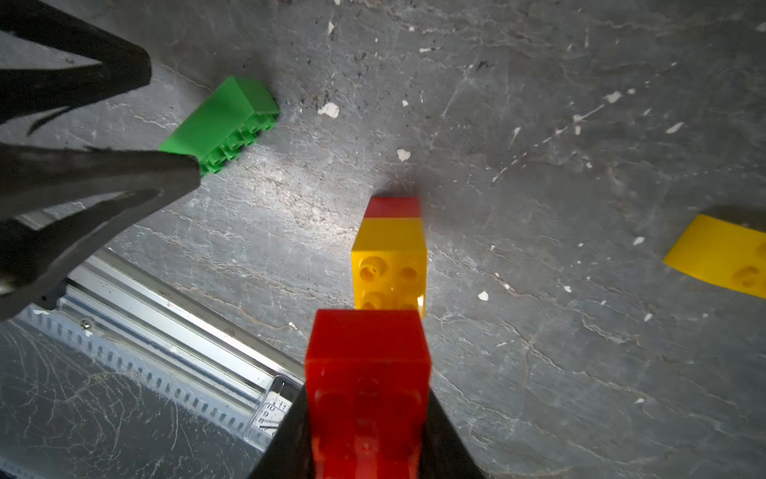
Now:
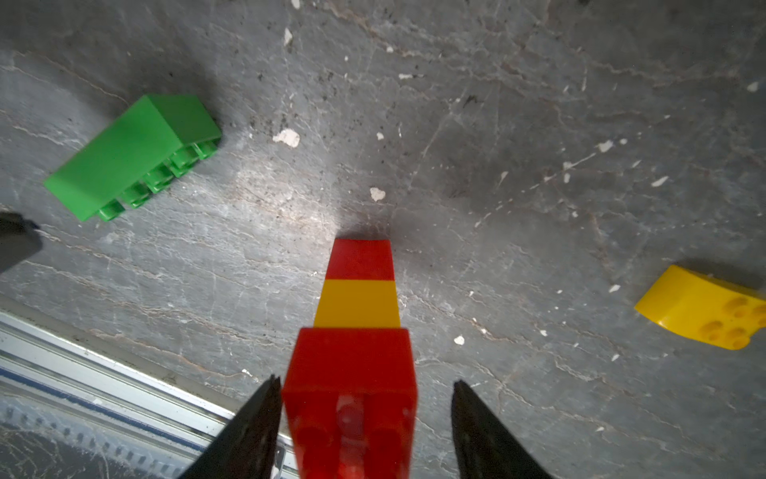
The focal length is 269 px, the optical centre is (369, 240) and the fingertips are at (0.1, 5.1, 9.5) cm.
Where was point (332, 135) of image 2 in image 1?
[365, 105]
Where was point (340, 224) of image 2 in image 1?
[372, 183]
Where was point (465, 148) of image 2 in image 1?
[479, 108]
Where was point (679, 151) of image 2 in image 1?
[691, 96]
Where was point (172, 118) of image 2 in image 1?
[247, 91]
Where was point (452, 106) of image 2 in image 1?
[466, 72]
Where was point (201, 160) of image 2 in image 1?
[264, 131]
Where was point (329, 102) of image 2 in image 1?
[363, 78]
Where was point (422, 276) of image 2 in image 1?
[445, 230]
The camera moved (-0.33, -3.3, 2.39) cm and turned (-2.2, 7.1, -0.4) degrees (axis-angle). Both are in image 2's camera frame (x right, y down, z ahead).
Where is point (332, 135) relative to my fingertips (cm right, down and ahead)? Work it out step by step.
In image 1: (365, 105)
Lens distortion: small, but non-square pixels can throw off triangulation
Estimated depth ≈ 13.0 cm
Right of the camera ≈ -1.8 cm
Down from the camera ≈ -4.7 cm
From the fingertips = (right, down, depth) − fingertips = (-1.8, -4.7, 13.0) − (0.1, 5.1, 9.5) = (-1.9, -9.8, 3.5) cm
Between the fingers? no
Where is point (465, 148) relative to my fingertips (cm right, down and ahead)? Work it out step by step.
In image 1: (479, 108)
Lens distortion: small, but non-square pixels can throw off triangulation
Estimated depth ≈ 13.1 cm
Right of the camera ≈ 4.7 cm
Down from the camera ≈ -4.2 cm
From the fingertips = (right, down, depth) − fingertips = (4.7, -4.2, 13.1) − (0.1, 5.1, 9.5) = (4.6, -9.3, 3.6) cm
Between the fingers? no
